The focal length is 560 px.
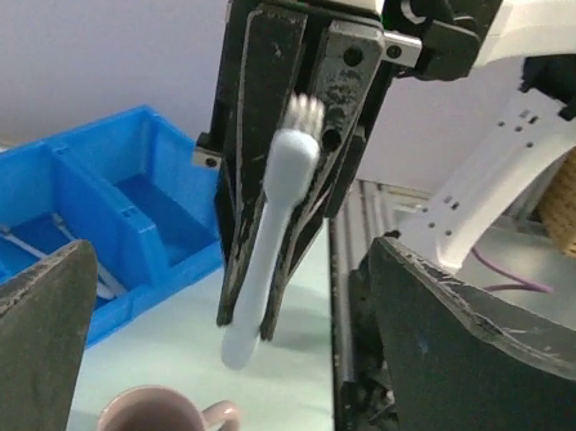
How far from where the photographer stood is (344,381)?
0.632 meters

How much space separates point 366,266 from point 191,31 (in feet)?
1.315

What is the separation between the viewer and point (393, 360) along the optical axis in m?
0.133

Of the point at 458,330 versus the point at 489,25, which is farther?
the point at 489,25

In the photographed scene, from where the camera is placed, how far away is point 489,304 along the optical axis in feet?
0.327

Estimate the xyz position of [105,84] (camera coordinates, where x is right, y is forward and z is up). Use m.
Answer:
(-0.280, 0.813, 0.200)

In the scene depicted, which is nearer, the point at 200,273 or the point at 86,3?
the point at 200,273

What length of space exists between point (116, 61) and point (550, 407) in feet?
2.673

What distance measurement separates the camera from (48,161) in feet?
2.174

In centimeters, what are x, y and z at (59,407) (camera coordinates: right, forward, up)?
(-5.0, 11.9, -4.2)

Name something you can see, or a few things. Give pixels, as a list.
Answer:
- toothbrush (276, 218)

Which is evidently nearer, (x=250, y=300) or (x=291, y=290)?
(x=250, y=300)

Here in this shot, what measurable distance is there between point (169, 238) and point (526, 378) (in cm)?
68.5

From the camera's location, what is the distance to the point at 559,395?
66mm

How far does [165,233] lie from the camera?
2.410 ft

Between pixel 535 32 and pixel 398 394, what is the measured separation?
0.337 meters

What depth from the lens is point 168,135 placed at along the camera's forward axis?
739mm

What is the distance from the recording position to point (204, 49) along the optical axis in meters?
0.775
